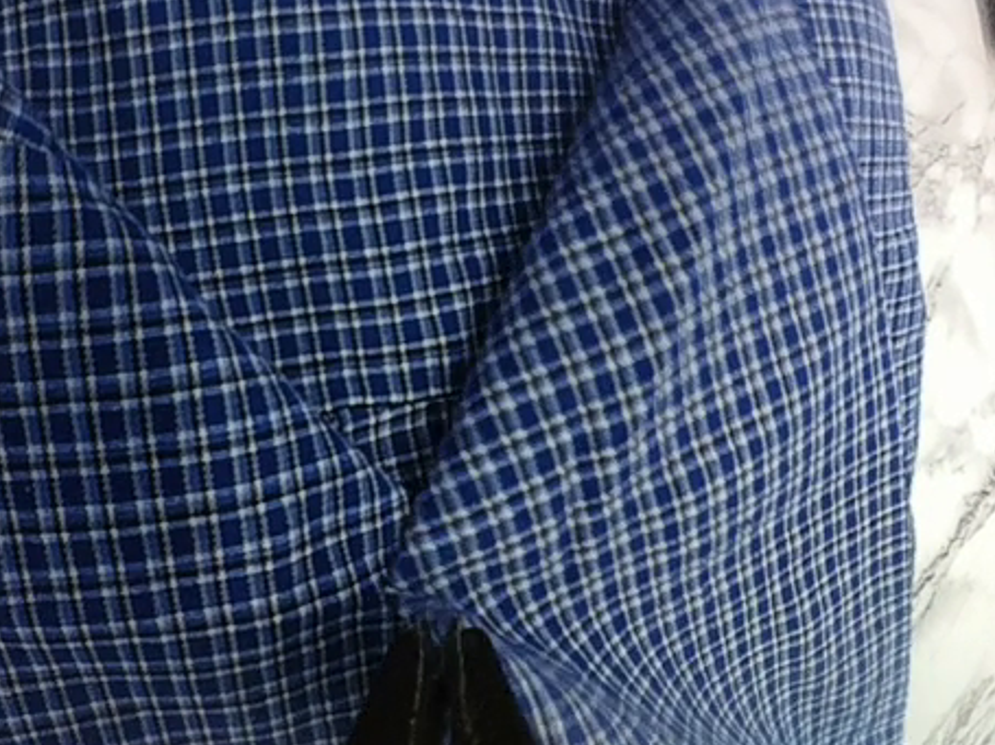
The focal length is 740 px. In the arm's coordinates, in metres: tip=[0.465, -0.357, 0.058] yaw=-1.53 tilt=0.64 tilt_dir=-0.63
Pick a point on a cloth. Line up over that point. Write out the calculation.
Cloth: at (318, 208)
Going straight down, the gripper lands at: (381, 601)
Offset right in the image ≈ -0.004 m
Offset up in the image ≈ 0.067 m
Image right, in the arm's axes = (cos(yaw), sin(yaw)) = (cos(-1.53), sin(-1.53)) = (0.041, -0.999)
Image up, in the arm's axes = (-sin(yaw), cos(yaw)) = (0.999, 0.041)
Move = offset right × image right + offset up × image up = -0.004 × (0.041, -0.999) + 0.067 × (0.999, 0.041) = (0.067, 0.007) m
Target = tip + move = (0.465, -0.357) + (0.067, 0.007) = (0.532, -0.350) m
Distance to move = √(0.067² + 0.007²) = 0.067 m
Lined up before the move (within 0.02 m)? 0.067 ≥ 0.02, so no
